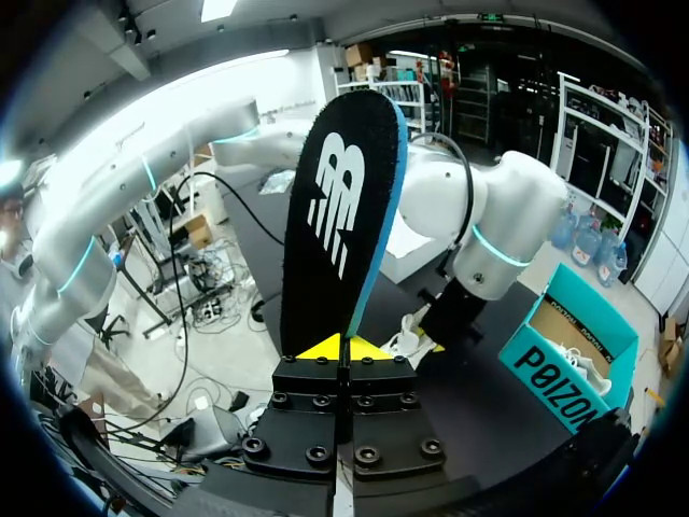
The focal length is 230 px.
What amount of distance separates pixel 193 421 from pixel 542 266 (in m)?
2.749

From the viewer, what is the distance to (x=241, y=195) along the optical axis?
1.432 meters

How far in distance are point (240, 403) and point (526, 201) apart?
1525mm

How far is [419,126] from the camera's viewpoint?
312.7 cm

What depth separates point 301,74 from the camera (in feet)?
11.807

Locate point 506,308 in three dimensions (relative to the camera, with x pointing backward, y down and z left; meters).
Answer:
(-0.532, 0.159, -0.465)

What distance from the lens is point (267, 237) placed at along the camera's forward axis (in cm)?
96.8

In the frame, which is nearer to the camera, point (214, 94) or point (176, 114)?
point (176, 114)

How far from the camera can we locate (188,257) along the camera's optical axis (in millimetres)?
2009

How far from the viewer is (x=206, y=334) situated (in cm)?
149.6

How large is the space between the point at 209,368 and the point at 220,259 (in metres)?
1.192

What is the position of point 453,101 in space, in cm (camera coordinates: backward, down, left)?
(-282.1, -249.6, -175.4)

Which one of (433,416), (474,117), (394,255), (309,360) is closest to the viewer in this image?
(309,360)

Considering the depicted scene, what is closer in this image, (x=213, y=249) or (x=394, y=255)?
(x=394, y=255)

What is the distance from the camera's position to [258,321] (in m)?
1.564

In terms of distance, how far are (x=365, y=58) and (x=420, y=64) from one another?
1.732 meters

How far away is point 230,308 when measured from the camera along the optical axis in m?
1.684

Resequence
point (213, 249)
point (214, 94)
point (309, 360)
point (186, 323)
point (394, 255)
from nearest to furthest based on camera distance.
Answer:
point (309, 360) → point (394, 255) → point (186, 323) → point (213, 249) → point (214, 94)

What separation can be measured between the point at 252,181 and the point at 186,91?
332.0 cm

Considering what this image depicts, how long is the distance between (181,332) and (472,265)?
2122 mm

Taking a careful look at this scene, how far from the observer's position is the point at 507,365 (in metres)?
0.404

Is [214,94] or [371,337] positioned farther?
[214,94]

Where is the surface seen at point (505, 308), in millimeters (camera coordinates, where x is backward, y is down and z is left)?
(-534, 159, -463)
